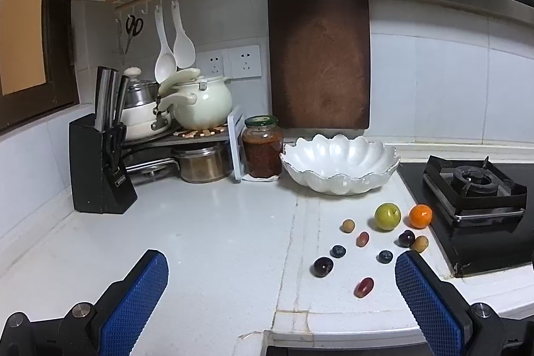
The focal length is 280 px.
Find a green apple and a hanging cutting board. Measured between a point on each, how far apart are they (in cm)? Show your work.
Green apple: at (387, 217), depth ~ 44.2 cm
Hanging cutting board: at (319, 59), depth ~ 67.7 cm
Gap across the image ~ 38.2 cm
Depth gap = 67.7 - 44.2 = 23.5 cm
Straight-line distance = sqrt(gap across the image**2 + depth gap**2) = sqrt(38.2**2 + 23.5**2) = 44.8 cm
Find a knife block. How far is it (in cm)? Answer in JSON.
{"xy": [98, 164], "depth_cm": 50.5}
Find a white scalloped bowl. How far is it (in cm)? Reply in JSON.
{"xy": [339, 164], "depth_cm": 73.0}
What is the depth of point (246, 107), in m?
0.786
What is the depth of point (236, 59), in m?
0.725
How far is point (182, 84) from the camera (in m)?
0.621
